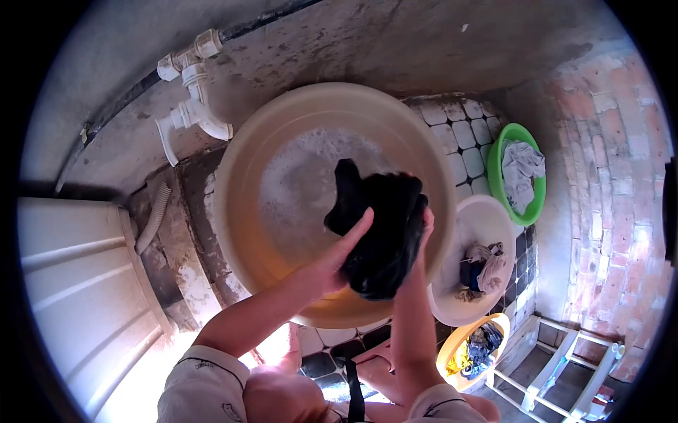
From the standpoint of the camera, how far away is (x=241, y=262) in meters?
0.325

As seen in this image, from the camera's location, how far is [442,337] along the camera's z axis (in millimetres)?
599

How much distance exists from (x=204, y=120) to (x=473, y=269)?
0.701 meters

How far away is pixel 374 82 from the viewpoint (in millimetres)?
411

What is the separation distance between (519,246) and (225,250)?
0.997 metres

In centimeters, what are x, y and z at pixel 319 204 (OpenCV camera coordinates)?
(-6.0, -1.4, 43.9)

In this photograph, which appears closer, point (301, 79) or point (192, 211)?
point (301, 79)

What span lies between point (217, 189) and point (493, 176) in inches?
28.61

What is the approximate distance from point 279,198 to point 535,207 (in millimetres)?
863

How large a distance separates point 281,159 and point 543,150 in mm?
978

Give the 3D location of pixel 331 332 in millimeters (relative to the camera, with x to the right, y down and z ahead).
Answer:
(-47, 328, 517)

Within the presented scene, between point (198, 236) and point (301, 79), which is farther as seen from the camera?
point (198, 236)

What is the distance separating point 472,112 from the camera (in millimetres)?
625

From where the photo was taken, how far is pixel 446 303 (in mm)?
569

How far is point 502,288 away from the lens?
515 mm

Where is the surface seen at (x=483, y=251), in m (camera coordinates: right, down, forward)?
(0.415, 0.123, 0.569)

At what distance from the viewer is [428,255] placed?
0.412m

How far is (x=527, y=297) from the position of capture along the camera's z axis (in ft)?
2.433

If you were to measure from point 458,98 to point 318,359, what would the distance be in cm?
95.0

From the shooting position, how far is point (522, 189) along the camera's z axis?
576 mm
